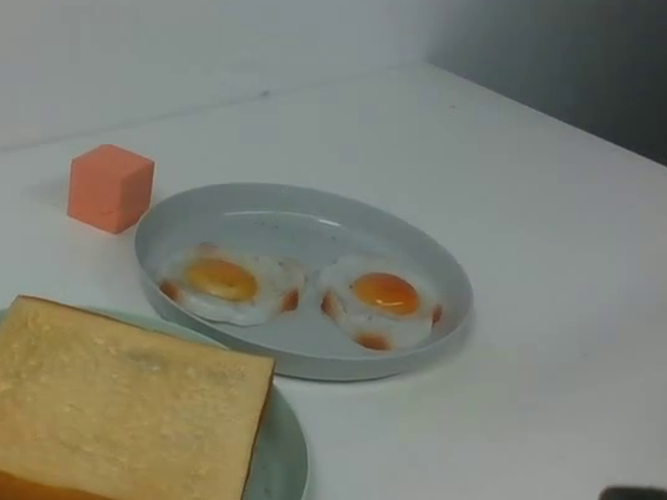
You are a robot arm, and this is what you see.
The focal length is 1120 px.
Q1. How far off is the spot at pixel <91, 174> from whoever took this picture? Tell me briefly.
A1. Maybe 0.622 metres.

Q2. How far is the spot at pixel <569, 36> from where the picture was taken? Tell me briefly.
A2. Around 1.213 metres.

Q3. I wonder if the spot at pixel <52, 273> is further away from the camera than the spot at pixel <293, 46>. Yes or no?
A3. No

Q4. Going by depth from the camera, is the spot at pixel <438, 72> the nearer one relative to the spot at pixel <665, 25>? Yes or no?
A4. Yes

